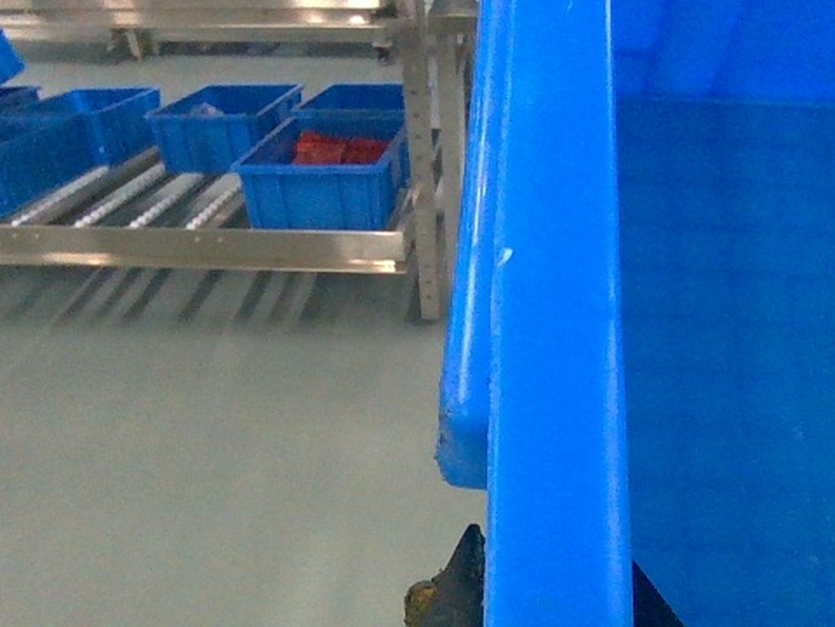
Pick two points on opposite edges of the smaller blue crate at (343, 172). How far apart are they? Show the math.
True size ≈ 37.1 cm
Edge pixels: (237, 172), (404, 172)
Size in pixels = 404 - 237 = 167 px
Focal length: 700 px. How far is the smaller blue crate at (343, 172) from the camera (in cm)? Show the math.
Depth = focal length * true size / size in pixels = 700 * 37.1 / 167 = 155.5 cm
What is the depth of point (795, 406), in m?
0.250
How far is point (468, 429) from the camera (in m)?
0.087
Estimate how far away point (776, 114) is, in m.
0.287
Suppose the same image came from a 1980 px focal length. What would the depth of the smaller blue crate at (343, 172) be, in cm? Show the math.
Depth = focal length * true size / size in pixels = 1980 * 37.1 / 167 = 439.9 cm
